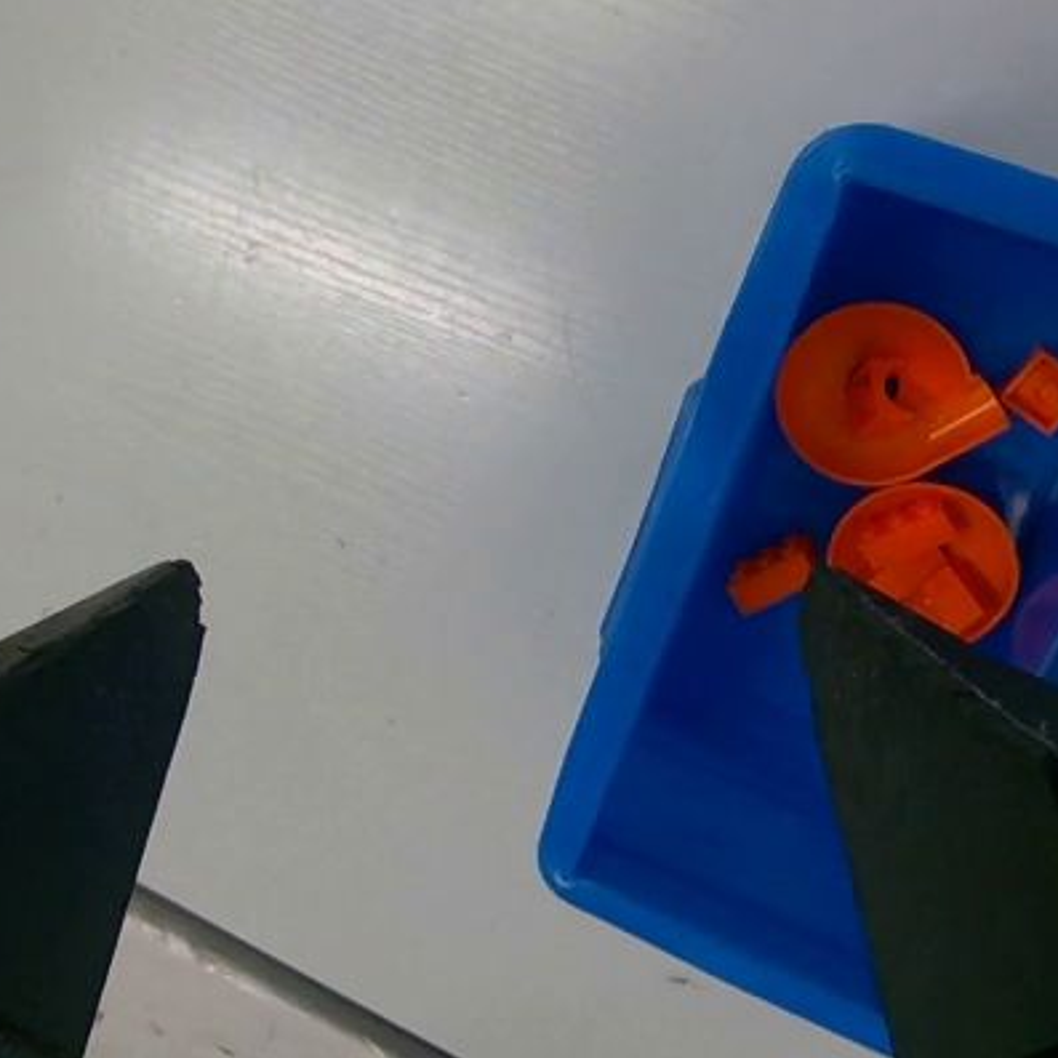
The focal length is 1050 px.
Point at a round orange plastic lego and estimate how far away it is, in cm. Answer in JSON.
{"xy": [923, 542], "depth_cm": 27.0}
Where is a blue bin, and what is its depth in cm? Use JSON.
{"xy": [691, 835], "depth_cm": 28.2}
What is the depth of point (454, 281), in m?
0.31
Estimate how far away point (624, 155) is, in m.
0.28
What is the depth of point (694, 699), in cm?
32.2
